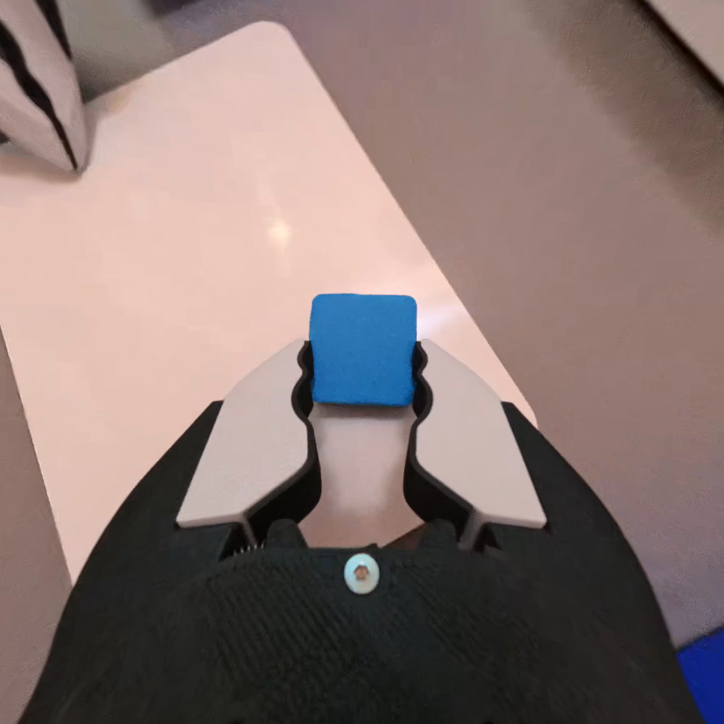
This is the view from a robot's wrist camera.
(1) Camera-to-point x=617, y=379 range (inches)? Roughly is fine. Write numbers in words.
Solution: Six inches
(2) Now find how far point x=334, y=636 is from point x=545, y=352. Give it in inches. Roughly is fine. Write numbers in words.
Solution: Six inches
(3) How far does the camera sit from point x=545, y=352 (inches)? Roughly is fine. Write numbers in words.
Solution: Six inches
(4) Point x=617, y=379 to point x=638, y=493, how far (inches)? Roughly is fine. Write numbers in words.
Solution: Two inches
